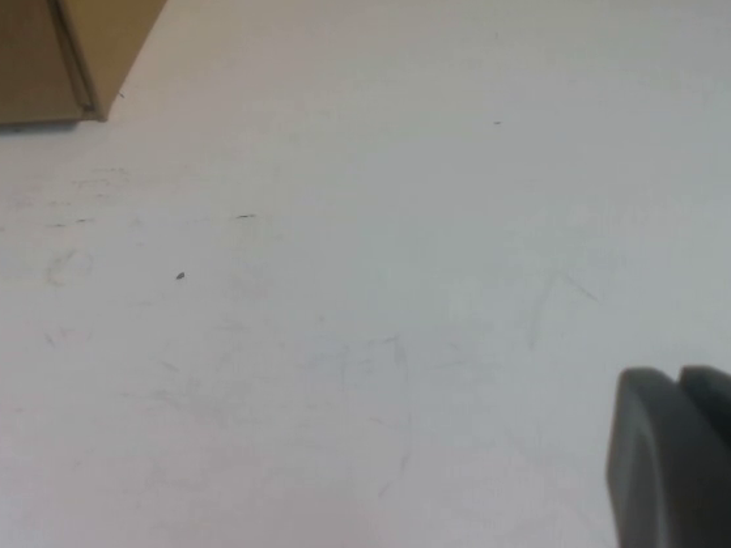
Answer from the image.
Operator: Say the depth of pixel (307, 365). Roughly is fine. Reply in plain English.
Robot: Pixel (307, 365) sits about 12 inches away.
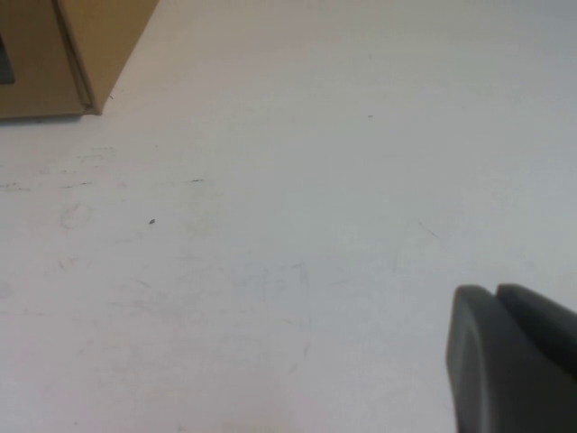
Operator: Say the depth of pixel (36, 341). Roughly is fine. Reply in plain English.
Robot: Pixel (36, 341) sits about 11 inches away.
